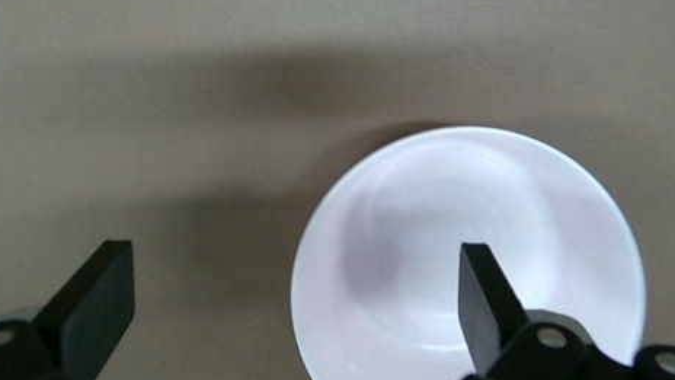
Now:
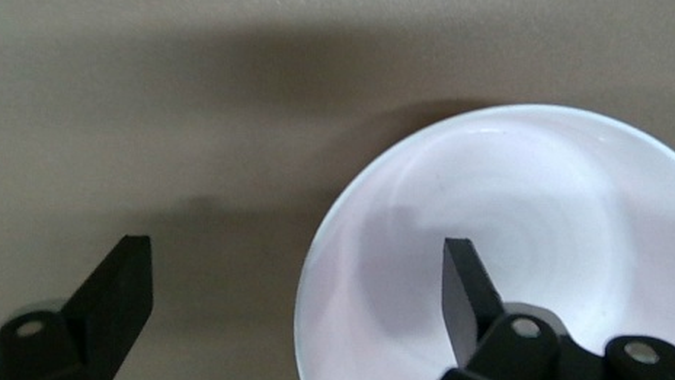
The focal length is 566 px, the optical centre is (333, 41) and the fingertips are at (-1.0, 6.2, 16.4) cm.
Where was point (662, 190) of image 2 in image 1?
[582, 201]
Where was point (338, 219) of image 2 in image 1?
[325, 212]
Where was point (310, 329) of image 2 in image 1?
[303, 306]
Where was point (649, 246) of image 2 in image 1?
[572, 246]
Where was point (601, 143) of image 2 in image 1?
[536, 161]
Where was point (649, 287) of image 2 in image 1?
[571, 277]
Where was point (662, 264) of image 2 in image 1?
[580, 257]
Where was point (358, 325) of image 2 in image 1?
[341, 303]
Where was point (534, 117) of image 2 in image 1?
[484, 137]
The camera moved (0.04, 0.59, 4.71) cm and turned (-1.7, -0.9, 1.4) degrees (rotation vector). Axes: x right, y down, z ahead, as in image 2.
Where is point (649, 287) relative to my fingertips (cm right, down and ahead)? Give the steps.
In image 1: (571, 277)
Lens distortion: small
With the camera's turn undone = (571, 277) rotated by (1.7, 0.9, -1.4) degrees = (584, 253)
Shift in x = 584 - 649 = -65 px
Pixels from centre = 584 - 333 = 251 px
Depth = (focal length · move right - pixels from centre · move ahead) / shift = (566 · 0.04 - 251 · 4.71) / (-65) = (22.64 - 1182.21) / (-65) = -1159.57 / (-65) = 17.8 cm
Right of the camera ≈ 10.1 cm
Down from the camera ≈ 7.8 cm
From the fingertips = (right, down, depth) - fingertips = (10.1, 7.8, 17.8) - (-1.0, 6.2, 16.4) = (11.1, 1.6, 1.4) cm
Between the fingers? no
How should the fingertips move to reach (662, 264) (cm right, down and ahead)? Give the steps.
In image 1: (580, 257)
Lens distortion: small
With the camera's turn undone = (580, 257) rotated by (1.7, 0.9, -1.4) degrees = (593, 233)
Shift in x = 593 - 662 = -69 px
Pixels from centre = 593 - 333 = 260 px
Depth = (focal length · move right - pixels from centre · move ahead) / shift = (566 · 0.04 - 260 · 4.71) / (-69) = (22.64 - 1224.6) / (-69) = -1201.96 / (-69) = 17.4 cm
Right of the camera ≈ 10.3 cm
Down from the camera ≈ 6.9 cm
From the fingertips = (right, down, depth) - fingertips = (10.3, 6.9, 17.4) - (-1.0, 6.2, 16.4) = (11.3, 0.7, 1.0) cm
Between the fingers? no
